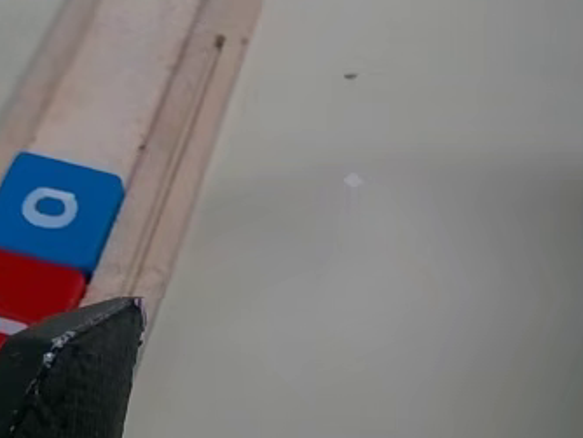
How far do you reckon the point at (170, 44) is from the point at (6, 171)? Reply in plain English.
I get 2.7 in.
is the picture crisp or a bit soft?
a bit soft and blurry
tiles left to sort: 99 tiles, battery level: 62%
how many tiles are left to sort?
99 tiles
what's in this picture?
a blue piece and a red piece with white markings sit on a light wooden strip, next to a plain pale surface, with a dark gripper tip in the corner.
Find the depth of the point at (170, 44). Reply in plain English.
Maybe 8.9 in.
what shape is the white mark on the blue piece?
an oval ring, like a letter o or a zero
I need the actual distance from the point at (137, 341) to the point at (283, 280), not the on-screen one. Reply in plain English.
Close to 3.7 in.
